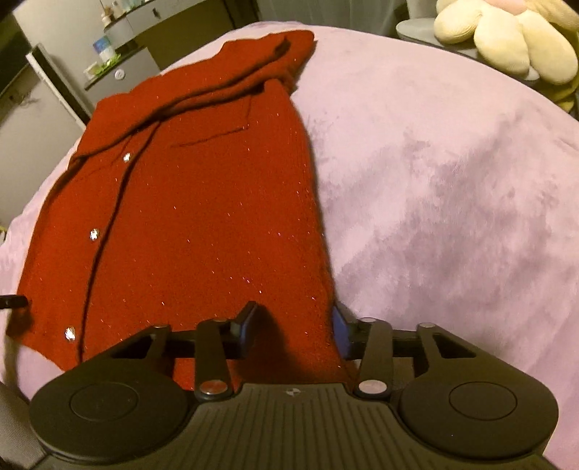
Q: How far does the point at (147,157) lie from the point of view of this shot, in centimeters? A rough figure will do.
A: about 28 cm
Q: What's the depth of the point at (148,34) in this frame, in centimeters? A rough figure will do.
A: about 110 cm
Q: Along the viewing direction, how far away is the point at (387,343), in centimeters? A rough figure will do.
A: about 8 cm
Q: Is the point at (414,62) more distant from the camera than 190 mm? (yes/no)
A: yes
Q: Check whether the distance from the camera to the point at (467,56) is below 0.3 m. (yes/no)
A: no
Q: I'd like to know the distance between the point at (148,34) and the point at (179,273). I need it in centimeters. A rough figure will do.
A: about 181 cm
